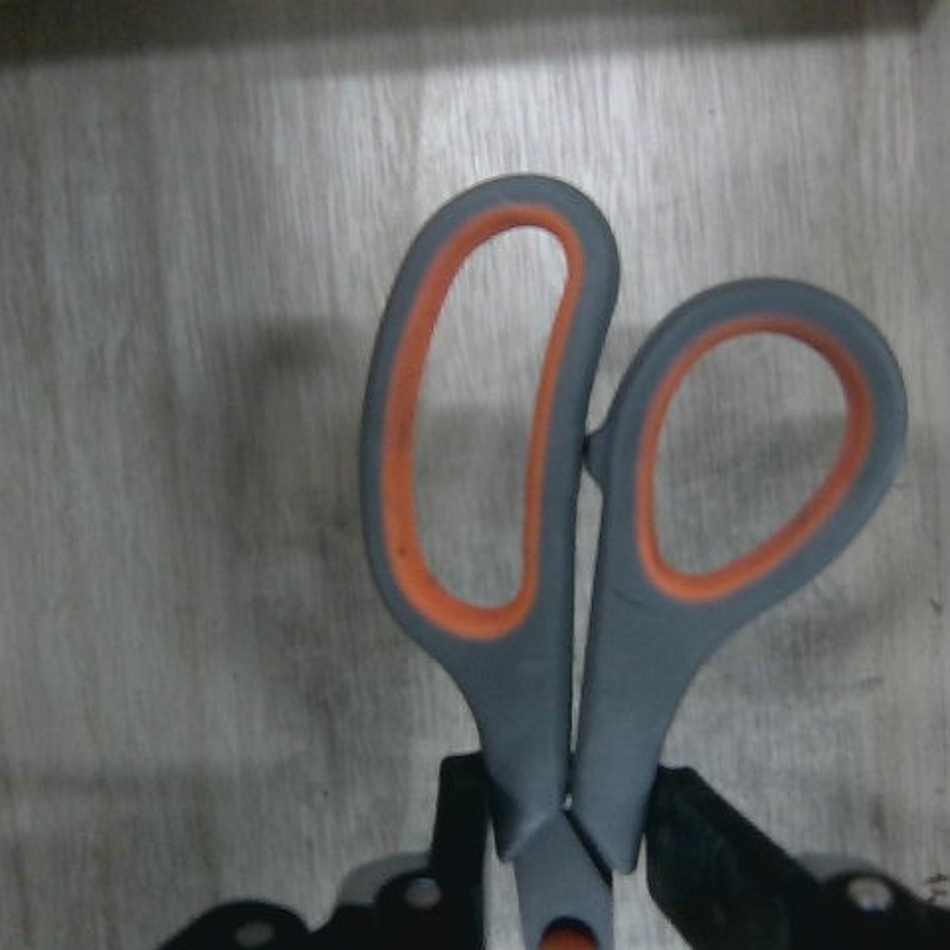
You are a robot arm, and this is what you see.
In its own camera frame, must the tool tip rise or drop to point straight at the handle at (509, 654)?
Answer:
Looks like up.
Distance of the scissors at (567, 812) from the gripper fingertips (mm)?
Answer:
Approximately 11 mm.
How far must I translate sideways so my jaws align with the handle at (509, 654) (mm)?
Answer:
Estimate: 11 mm left.
